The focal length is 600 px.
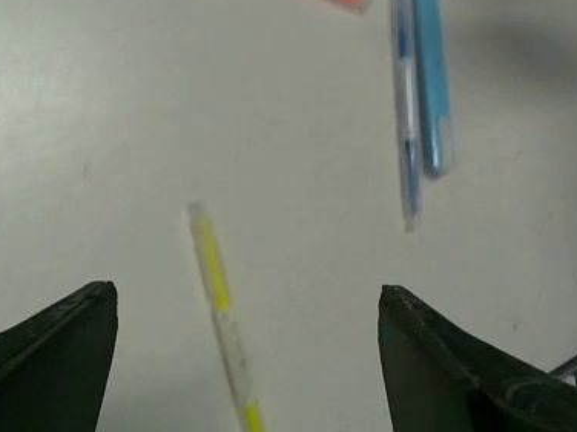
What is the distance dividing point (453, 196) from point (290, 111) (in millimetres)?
129

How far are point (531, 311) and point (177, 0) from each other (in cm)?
30.9

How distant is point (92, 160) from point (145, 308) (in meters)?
0.071

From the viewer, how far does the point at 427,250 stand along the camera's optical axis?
1.212ft

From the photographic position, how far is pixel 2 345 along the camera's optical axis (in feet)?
0.323

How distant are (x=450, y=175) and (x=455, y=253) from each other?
0.162 feet

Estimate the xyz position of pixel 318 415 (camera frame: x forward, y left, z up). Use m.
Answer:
(0.318, -0.016, -0.106)

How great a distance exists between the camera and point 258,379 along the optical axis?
0.983 ft

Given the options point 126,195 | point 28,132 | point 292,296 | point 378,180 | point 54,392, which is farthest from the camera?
point 378,180

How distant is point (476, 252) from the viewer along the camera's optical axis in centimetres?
39.4

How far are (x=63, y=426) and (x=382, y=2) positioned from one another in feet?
1.049

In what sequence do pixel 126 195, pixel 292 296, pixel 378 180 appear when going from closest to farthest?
1. pixel 126 195
2. pixel 292 296
3. pixel 378 180

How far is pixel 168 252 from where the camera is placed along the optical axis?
279 mm

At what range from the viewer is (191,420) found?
0.914ft

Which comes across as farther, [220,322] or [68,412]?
[220,322]

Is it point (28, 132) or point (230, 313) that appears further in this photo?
point (230, 313)

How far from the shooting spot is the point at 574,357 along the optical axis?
446 mm

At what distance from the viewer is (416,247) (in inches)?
14.36

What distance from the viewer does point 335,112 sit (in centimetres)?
33.9

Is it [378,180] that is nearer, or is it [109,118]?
[109,118]

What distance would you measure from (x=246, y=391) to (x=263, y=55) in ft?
0.563

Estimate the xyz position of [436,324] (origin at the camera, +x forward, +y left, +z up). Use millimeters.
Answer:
(113, -28, -20)

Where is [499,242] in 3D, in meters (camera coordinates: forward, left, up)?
(0.406, -0.141, -0.018)
